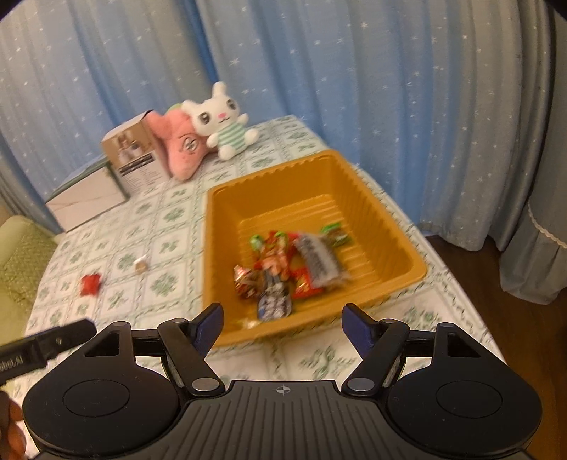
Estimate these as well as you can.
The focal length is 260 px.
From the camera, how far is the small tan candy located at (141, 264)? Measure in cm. 41.0
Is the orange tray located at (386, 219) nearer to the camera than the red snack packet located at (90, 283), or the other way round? orange tray
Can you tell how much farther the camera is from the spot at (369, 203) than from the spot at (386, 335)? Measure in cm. 21.3
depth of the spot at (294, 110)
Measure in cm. 78.2
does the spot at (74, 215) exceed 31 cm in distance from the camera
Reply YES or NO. YES.
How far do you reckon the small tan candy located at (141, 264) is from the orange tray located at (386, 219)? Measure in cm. 38.6
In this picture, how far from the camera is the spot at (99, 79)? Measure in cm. 66.8
